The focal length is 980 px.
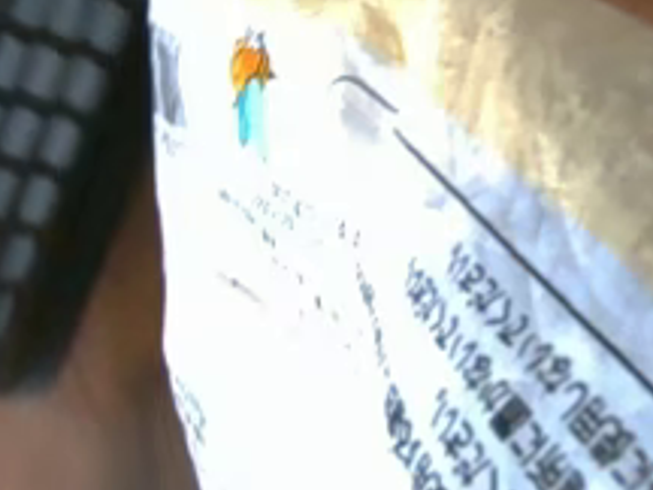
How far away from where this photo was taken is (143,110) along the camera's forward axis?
0.61 metres

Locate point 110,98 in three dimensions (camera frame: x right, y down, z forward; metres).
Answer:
(-0.121, -0.086, 0.600)

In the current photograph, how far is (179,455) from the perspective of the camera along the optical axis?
0.51 meters

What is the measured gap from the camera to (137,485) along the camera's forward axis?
0.55 metres

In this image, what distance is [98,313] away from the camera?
0.64 meters

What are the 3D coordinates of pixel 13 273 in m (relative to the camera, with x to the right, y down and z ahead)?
(-0.175, 0.015, 0.616)

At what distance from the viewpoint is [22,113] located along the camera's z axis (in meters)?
0.58

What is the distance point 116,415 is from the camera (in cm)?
58.4

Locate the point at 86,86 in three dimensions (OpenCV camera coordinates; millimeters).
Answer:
(-132, -91, 591)

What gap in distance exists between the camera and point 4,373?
0.64 m

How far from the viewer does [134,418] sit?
22.25 inches

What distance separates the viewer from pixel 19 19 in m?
0.56
